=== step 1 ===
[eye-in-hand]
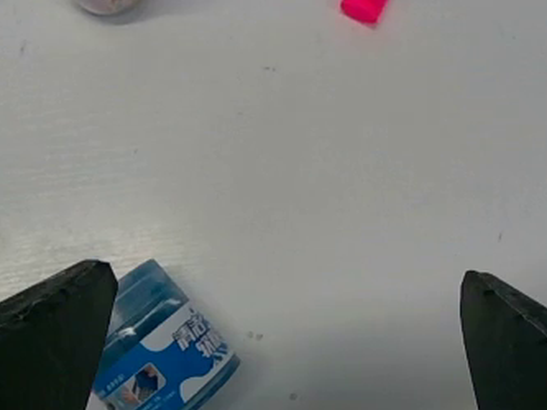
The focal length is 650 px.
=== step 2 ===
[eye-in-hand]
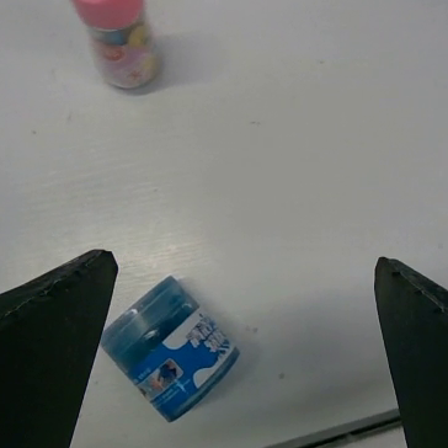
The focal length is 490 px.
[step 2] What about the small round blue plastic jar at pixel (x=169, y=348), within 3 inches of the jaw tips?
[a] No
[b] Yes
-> [a]
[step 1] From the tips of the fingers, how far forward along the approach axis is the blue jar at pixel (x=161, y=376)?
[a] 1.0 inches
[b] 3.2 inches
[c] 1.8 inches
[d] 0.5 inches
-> [c]
